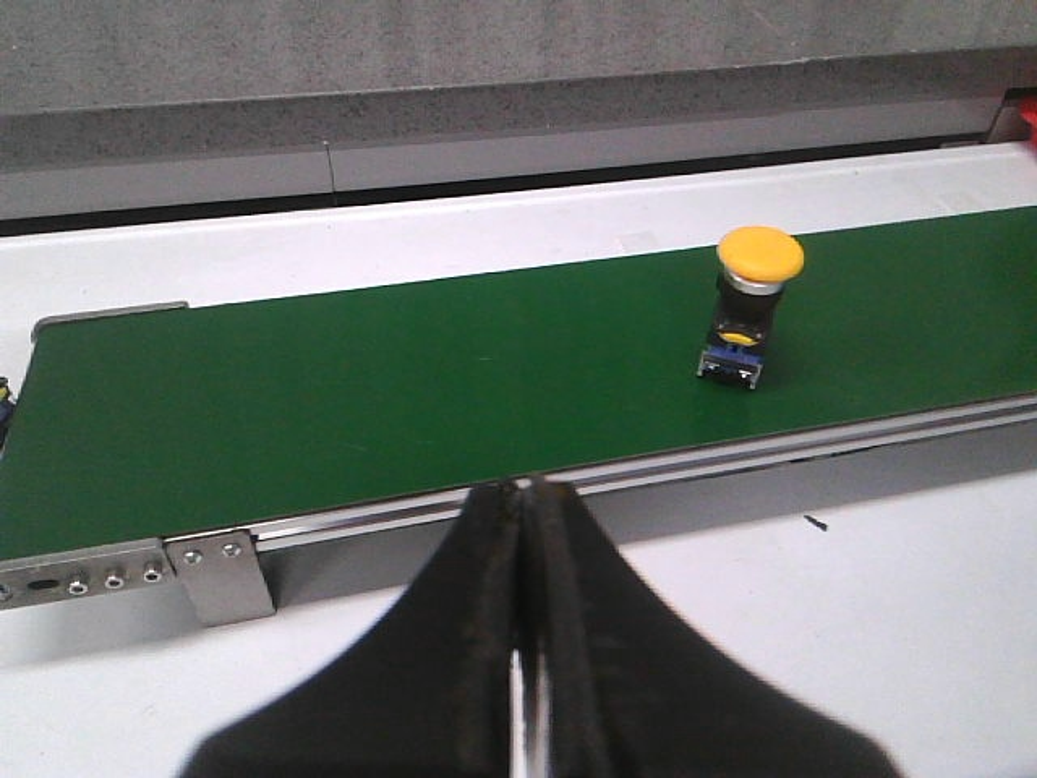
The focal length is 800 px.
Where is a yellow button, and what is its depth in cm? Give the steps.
Pixel: (765, 255)
Endpoints: (718, 254), (802, 254)
Size in pixels = 802 - 718 = 84 px
True size ≈ 3.8 cm
Depth = focal length · true size / size in pixels = 800 · 3.8 / 84 = 36.2 cm
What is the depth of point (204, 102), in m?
0.554
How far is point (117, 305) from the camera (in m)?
0.542
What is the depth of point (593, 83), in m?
0.611
